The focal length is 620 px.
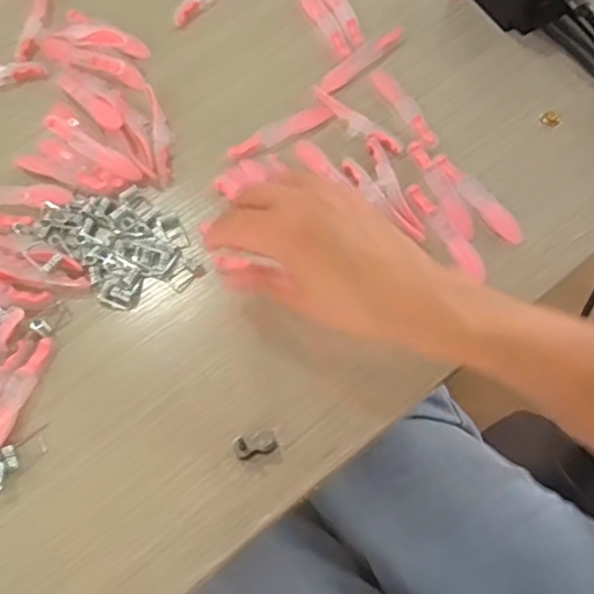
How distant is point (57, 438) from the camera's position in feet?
1.20

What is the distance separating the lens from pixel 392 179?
1.330ft

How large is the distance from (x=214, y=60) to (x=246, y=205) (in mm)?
199

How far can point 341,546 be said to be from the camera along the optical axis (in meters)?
0.44

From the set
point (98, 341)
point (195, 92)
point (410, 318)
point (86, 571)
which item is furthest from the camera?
point (195, 92)

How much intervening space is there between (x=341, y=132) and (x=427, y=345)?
189 millimetres

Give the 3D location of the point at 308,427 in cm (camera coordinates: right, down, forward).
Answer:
(0.7, 7.5, 35.9)

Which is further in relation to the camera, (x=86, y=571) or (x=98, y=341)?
(x=98, y=341)

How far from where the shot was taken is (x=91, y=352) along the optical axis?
0.38 meters

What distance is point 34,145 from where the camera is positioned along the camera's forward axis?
437 millimetres

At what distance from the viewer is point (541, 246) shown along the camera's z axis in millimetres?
396

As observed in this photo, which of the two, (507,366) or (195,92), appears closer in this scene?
(507,366)

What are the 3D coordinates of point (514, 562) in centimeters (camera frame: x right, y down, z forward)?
(14.8, 18.1, 42.0)

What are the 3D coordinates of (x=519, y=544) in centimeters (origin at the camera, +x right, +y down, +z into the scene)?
(15.2, 16.9, 42.1)

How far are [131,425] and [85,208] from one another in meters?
0.15

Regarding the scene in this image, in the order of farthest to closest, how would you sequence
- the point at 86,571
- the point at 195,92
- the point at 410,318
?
1. the point at 195,92
2. the point at 86,571
3. the point at 410,318

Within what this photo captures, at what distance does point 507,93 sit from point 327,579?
1.168 ft

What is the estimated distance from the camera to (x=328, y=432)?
0.36 meters

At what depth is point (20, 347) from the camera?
38.0 cm

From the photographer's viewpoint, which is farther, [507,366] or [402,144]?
[402,144]

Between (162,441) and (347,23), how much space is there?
32.7 centimetres

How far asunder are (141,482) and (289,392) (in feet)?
0.32

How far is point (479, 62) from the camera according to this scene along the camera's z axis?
17.71 inches
